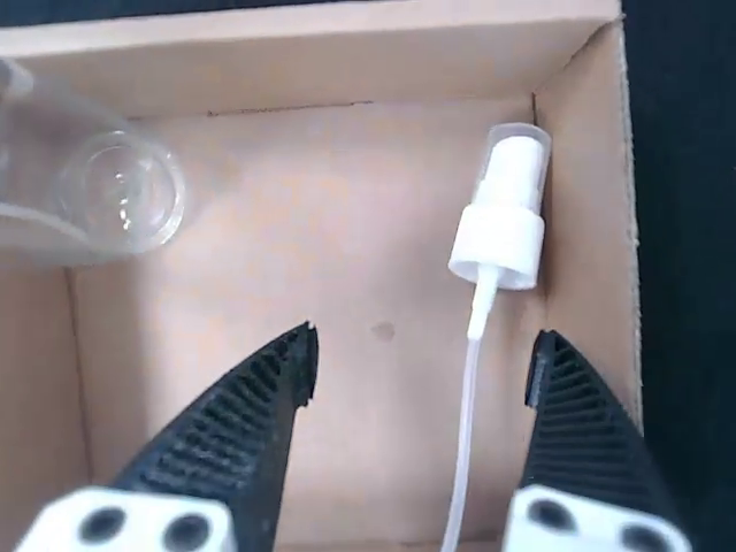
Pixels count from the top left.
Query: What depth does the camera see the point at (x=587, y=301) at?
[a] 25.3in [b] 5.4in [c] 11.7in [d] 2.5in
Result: [b] 5.4in
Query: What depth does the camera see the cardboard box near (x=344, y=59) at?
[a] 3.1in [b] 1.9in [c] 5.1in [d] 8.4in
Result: [c] 5.1in
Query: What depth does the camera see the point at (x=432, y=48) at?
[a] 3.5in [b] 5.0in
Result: [b] 5.0in
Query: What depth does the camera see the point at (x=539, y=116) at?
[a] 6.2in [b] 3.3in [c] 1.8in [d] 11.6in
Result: [a] 6.2in
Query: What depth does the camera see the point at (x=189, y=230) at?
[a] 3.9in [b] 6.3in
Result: [b] 6.3in
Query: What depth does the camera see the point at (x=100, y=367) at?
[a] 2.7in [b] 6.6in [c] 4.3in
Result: [b] 6.6in
